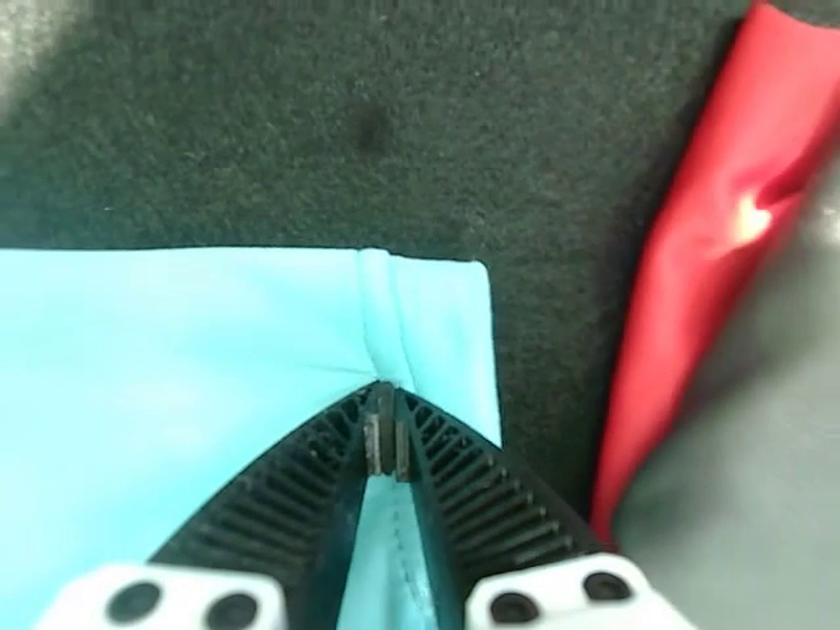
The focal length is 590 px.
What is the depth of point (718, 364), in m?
0.115
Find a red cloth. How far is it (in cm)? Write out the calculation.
Pixel: (683, 302)
Endpoints: (593, 498), (813, 27)
Size in pixels = √((813 − 593)² + (498 − 27)²) = 520 px
True size ≈ 10.8 cm
Distance = focal length × true size / size in pixels = 590 × 10.8 / 520 = 12.3 cm
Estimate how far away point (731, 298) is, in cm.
11.8
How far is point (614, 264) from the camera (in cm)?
13.4
